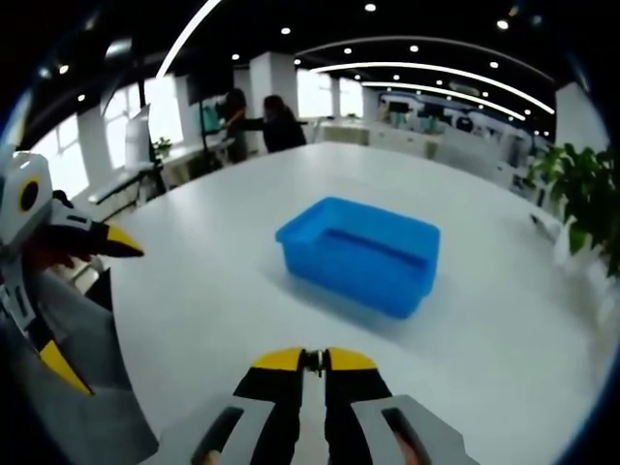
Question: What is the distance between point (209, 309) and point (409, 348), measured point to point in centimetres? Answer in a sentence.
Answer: That's roughly 21.3 cm.

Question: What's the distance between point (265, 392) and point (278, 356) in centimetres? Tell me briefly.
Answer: Looks like 2.8 cm.

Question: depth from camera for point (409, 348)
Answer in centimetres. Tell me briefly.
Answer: Maybe 16.2 cm.

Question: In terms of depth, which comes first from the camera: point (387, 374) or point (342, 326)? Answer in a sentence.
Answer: Point (387, 374) is in front.

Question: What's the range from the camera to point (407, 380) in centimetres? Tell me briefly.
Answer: Depth: 13.7 cm.

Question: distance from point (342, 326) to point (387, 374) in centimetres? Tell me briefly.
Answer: Straight line: 6.5 cm.

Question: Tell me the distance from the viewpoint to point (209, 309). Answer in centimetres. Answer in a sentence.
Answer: It's about 20.5 cm away.

